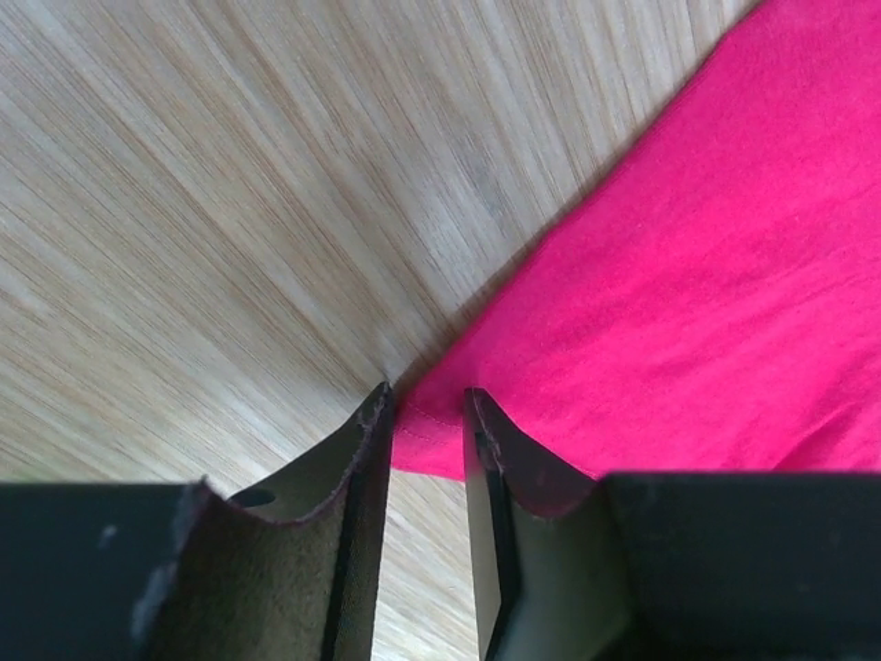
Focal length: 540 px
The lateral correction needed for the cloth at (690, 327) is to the right.
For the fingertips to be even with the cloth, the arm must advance 2.4cm.
